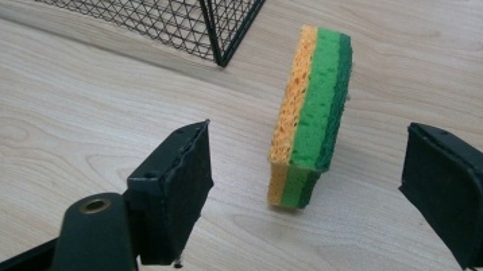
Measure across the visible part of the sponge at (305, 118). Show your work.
Actual size ≈ 2.6 cm
Edge pixels: (279, 112), (338, 127)
Size in the image = √((338 - 279)² + (127 - 112)²) = 61 px
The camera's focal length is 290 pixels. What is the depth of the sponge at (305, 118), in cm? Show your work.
Depth = focal length × actual size / size in the image = 290 × 2.6 / 61 = 12.4 cm
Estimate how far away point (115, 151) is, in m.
0.218
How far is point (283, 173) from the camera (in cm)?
16.0
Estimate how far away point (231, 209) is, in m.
0.199
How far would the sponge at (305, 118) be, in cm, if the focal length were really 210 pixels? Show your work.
Depth = focal length × actual size / size in the image = 210 × 2.6 / 61 = 9.0 cm
